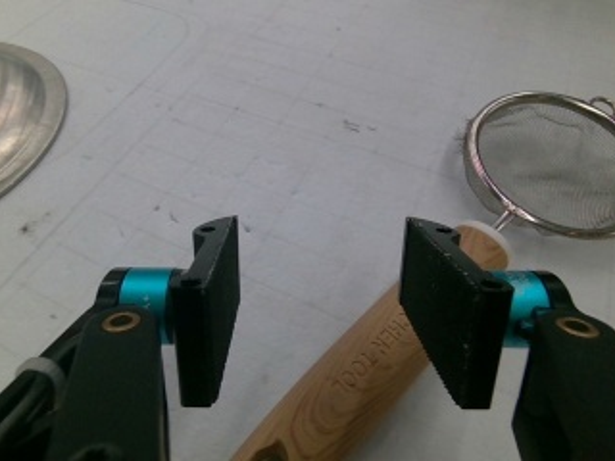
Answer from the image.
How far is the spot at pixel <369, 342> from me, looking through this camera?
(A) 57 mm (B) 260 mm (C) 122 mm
C
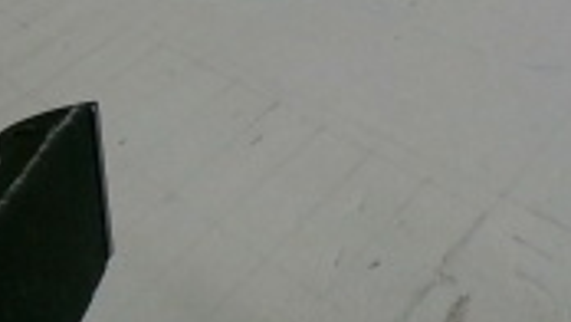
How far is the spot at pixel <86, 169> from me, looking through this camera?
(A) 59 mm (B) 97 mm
B
